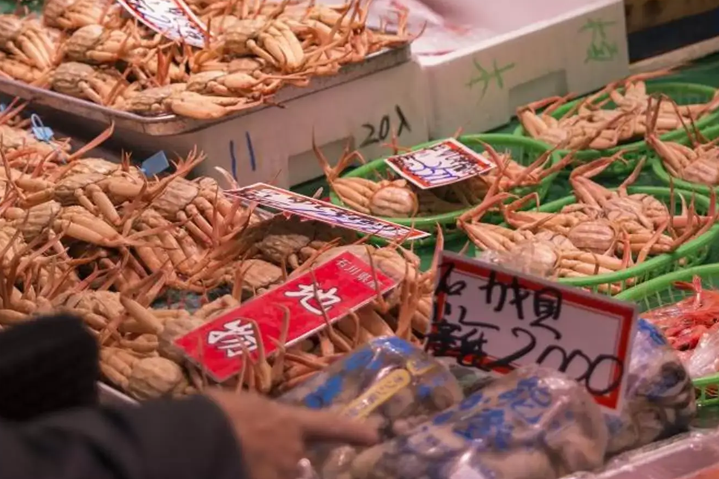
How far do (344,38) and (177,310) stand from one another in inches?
35.6

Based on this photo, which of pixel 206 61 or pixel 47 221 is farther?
pixel 206 61

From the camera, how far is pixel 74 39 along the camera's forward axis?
10.3 ft

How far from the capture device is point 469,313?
1950 millimetres

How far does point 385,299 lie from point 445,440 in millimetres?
507

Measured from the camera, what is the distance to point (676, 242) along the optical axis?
2.52 m

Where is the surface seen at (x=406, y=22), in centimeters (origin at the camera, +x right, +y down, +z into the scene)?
(10, -44, 325)

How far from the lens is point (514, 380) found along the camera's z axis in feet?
5.99

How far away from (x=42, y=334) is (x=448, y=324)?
0.70 meters

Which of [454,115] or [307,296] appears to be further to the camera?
[454,115]

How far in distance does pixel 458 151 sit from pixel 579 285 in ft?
1.81

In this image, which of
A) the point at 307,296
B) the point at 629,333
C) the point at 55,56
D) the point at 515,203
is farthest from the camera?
the point at 55,56

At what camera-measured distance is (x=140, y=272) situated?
2.48 m

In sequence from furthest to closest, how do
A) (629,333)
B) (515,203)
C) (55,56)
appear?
(55,56) > (515,203) > (629,333)

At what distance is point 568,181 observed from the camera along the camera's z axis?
300 centimetres

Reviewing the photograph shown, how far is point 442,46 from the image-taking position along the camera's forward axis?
335 centimetres

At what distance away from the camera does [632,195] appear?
2.76 meters

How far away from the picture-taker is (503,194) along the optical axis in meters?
2.73

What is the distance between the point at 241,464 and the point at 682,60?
255 cm

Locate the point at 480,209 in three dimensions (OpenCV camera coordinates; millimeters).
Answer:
(203, -50, 2681)

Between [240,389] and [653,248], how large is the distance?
797mm

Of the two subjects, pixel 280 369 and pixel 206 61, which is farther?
pixel 206 61

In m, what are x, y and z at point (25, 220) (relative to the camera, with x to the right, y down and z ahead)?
(-0.52, -0.03, 2.53)
